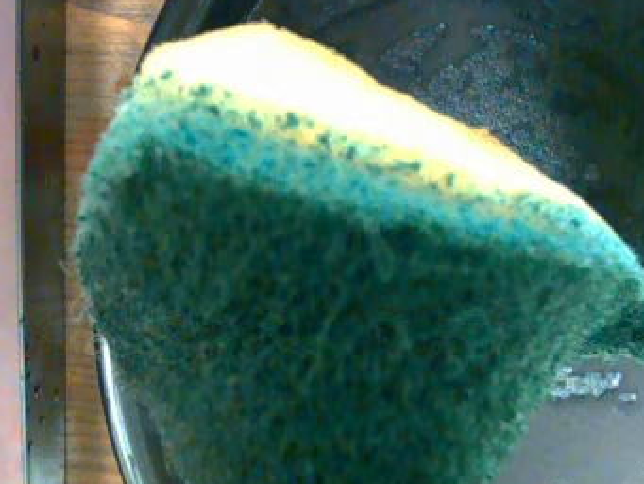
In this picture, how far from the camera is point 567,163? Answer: The depth is 173 mm.
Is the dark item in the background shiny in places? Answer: Yes, it is shiny in places.
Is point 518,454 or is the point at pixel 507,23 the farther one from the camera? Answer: Point 518,454, it's more distant.
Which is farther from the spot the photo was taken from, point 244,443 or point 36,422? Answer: I'd go with point 36,422.
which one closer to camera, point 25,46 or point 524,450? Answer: Point 25,46 is closest.
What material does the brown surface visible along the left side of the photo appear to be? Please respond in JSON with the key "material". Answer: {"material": "wood"}
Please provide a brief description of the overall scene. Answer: A sponge with a dark green scouring side and a pale yellow side is seen close up, filling much of the view. Behind it is a dark, glossy item with a curved rim, and a strip of brown wood grain is visible on the left.
